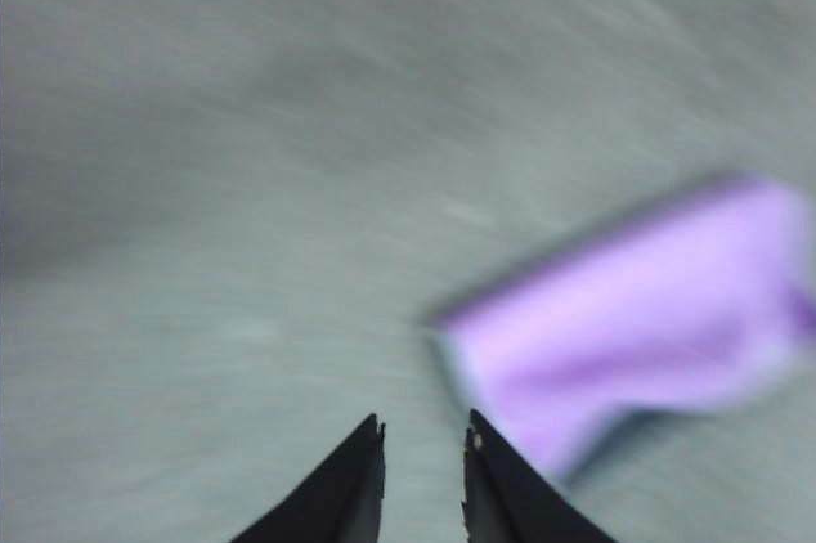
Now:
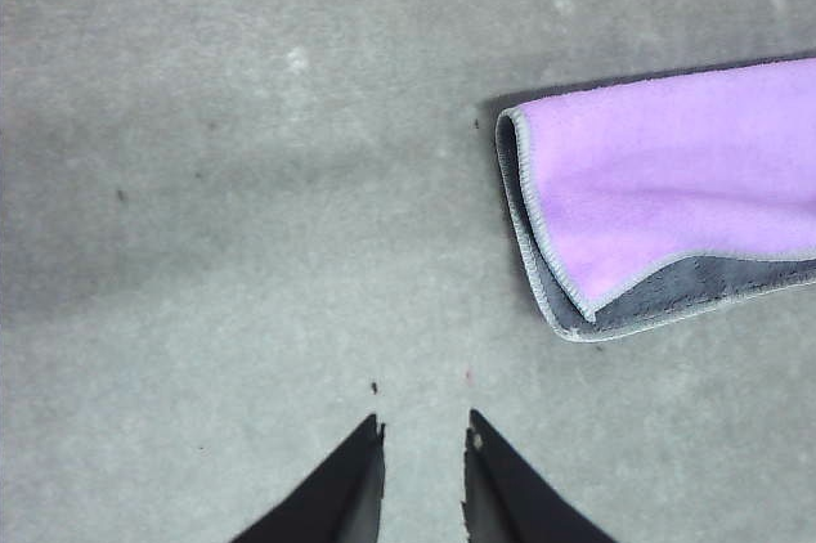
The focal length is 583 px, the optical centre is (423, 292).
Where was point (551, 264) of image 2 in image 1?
hidden
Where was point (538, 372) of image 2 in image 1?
hidden
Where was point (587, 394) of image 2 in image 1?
hidden
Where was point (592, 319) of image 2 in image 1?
hidden
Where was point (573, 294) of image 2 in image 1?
hidden
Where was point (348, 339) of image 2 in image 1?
out of view
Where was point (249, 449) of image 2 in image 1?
out of view
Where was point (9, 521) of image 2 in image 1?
out of view
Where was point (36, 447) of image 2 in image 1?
out of view
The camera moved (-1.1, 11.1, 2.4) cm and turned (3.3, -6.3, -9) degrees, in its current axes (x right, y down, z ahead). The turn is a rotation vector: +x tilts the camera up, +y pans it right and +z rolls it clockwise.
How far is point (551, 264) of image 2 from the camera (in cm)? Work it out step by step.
Same point in image 1: hidden, so can't triangulate
Depth ≈ 26.6 cm
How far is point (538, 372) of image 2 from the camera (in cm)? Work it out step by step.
Same point in image 1: hidden, so can't triangulate
Depth ≈ 27.9 cm
